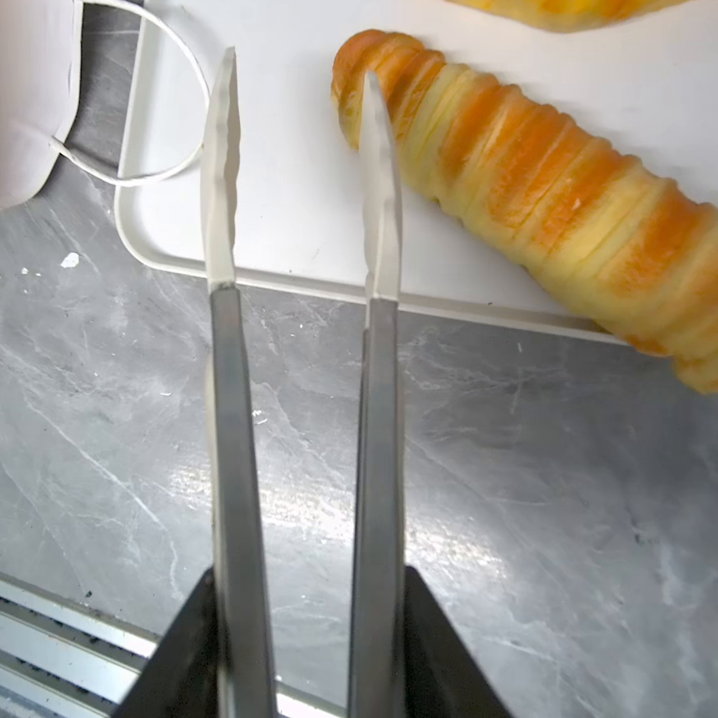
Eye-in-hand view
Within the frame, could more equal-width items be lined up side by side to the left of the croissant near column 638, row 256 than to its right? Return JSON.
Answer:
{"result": "yes"}
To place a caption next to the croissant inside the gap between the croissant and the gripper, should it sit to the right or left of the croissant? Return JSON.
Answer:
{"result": "left"}
